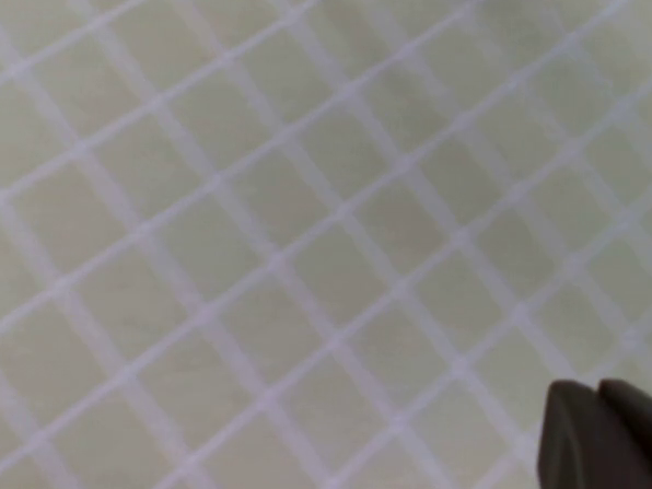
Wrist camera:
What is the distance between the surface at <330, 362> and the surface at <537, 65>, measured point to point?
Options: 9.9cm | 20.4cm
20.4cm
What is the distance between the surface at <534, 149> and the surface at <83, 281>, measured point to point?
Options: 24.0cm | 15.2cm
24.0cm
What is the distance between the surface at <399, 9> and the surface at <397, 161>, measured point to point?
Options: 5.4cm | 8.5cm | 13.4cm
8.5cm
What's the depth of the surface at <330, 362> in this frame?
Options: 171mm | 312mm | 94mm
312mm
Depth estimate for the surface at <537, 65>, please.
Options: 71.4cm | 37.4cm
37.4cm
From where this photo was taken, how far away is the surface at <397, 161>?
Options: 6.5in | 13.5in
13.5in
